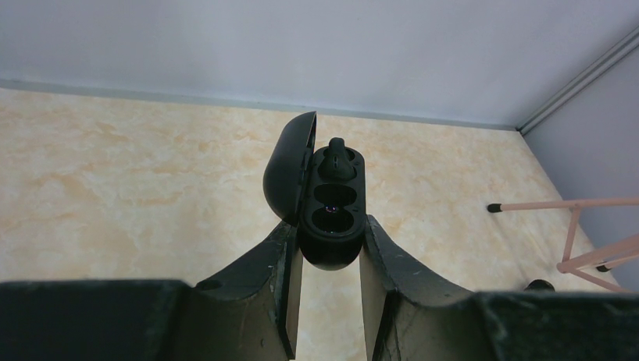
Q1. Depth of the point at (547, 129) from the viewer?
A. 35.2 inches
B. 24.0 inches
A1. A.

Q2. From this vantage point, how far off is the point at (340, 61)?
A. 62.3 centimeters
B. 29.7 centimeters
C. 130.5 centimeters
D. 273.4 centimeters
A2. A.

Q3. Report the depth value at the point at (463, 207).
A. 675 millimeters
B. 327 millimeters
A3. A.

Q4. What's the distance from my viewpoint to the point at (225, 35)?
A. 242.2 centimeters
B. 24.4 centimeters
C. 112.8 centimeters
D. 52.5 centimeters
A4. D.

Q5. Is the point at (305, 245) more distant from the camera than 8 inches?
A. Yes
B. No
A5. B.

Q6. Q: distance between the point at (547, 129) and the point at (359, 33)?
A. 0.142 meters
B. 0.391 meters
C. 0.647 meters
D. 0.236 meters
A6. C.

